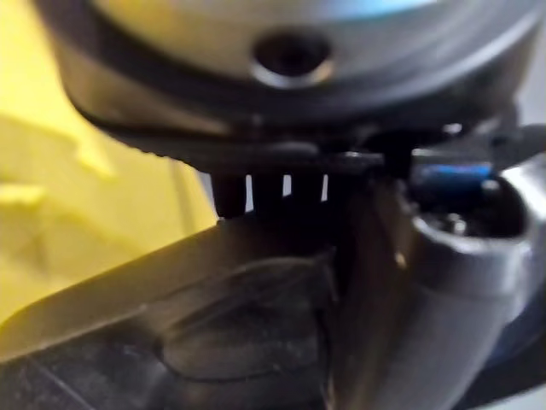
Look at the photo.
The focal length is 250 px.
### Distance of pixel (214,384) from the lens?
That's 8.3 centimeters.

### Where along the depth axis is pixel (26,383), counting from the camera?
Around 7.8 centimeters.

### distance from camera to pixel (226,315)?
Roughly 7.0 centimeters.

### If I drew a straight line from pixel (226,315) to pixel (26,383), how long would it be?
They're about 7.2 centimeters apart.

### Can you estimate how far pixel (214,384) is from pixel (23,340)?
About 6.0 centimeters.

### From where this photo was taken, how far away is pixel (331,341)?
It's about 7.2 centimeters away.

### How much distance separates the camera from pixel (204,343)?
Somewhere near 7.4 centimeters.

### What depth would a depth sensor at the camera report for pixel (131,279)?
About 7.7 centimeters from the camera.

